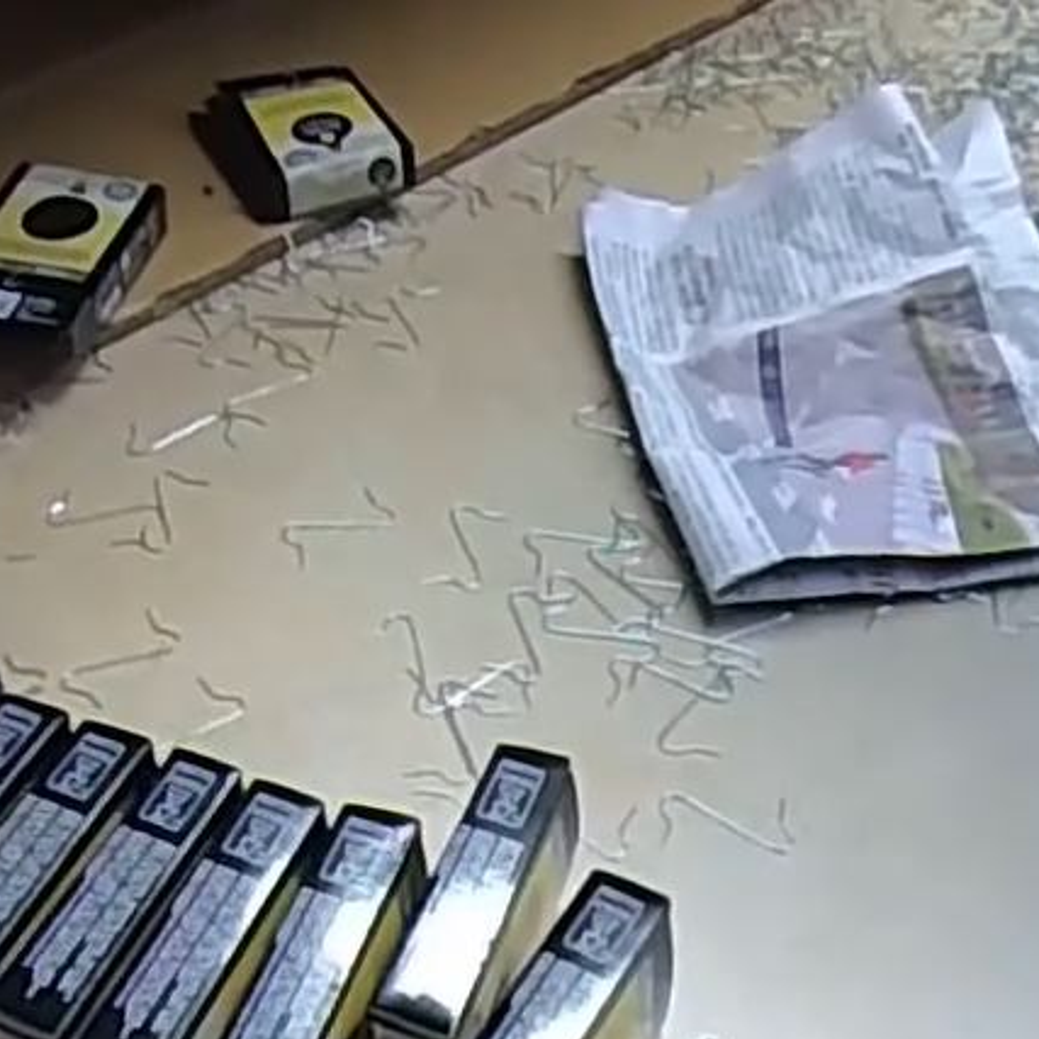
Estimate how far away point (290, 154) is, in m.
0.589
